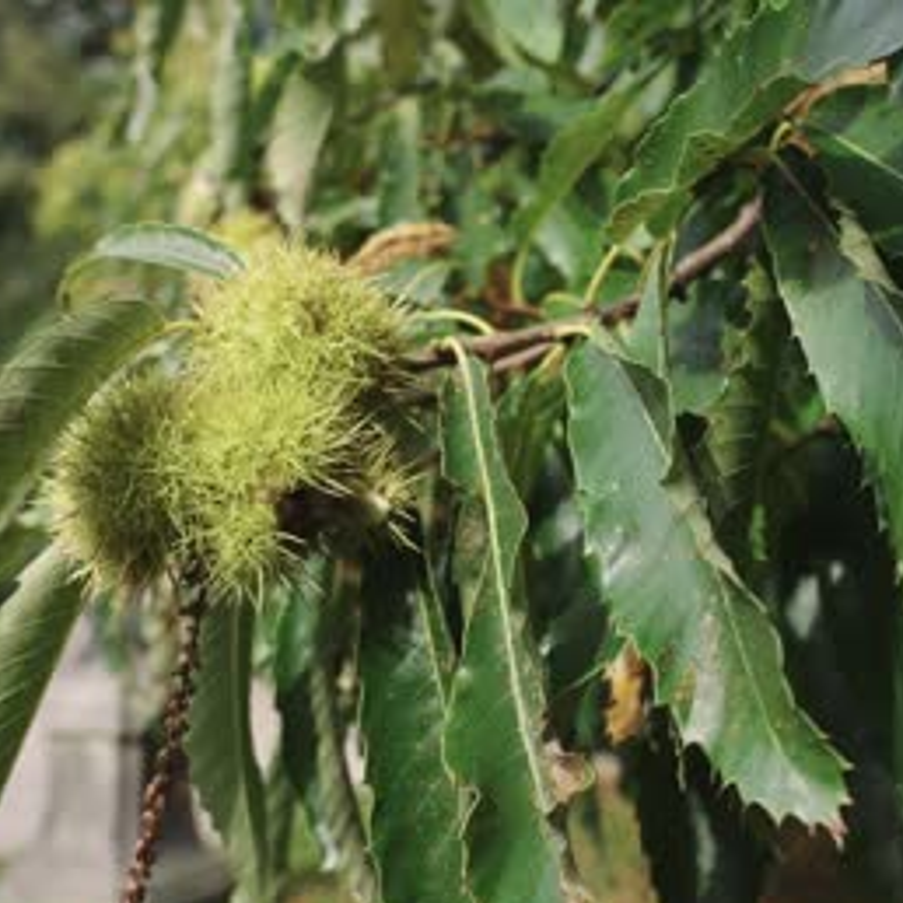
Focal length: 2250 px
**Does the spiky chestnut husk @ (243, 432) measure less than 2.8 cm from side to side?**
nope

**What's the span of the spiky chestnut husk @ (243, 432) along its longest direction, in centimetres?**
9.4 cm

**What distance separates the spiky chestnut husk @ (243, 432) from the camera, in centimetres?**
51.6 cm

